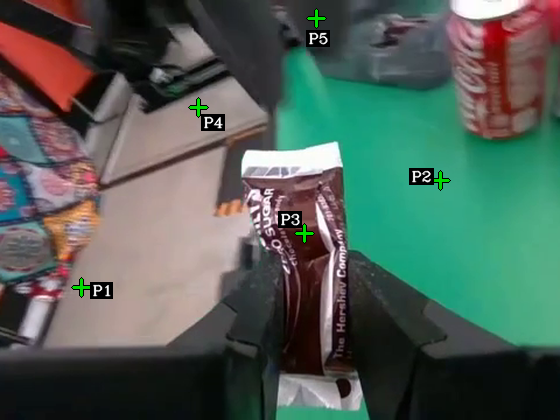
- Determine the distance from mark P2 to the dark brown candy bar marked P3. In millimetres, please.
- 280 mm.
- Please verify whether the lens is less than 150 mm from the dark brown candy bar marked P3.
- Yep.
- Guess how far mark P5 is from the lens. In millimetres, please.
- 108 mm.
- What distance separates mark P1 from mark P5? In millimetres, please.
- 2191 mm.
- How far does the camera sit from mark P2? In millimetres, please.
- 346 mm.
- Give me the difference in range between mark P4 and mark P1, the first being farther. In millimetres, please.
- 540 mm.
